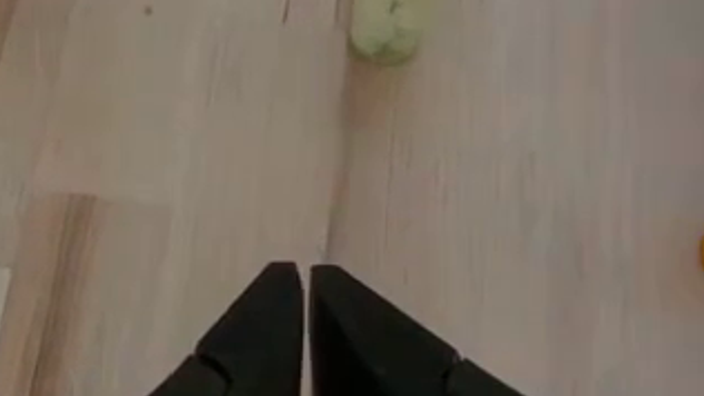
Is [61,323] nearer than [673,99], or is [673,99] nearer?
[61,323]

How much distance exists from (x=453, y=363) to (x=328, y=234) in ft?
0.47

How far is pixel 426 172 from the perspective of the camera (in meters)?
0.23

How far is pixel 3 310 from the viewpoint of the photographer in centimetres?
20.4

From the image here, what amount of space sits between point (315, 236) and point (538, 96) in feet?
0.27

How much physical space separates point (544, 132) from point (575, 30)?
0.123ft

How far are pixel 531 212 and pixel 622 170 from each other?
0.03m

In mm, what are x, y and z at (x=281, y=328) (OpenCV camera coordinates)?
(-8, 15, 83)

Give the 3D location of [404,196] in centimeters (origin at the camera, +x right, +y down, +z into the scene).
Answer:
(1.5, 0.0, 22.4)

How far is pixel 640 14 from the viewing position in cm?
24.7

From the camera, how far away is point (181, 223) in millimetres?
216

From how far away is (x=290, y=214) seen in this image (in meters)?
0.22

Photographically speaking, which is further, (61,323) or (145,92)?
(145,92)

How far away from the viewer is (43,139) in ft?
0.72

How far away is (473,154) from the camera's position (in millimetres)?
229

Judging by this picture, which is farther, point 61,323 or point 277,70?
point 277,70

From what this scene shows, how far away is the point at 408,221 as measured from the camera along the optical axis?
0.729 feet

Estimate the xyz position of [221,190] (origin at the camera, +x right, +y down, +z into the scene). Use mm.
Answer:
(-40, -2, 219)

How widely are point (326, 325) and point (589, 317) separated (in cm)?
14.9

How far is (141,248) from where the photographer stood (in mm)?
213
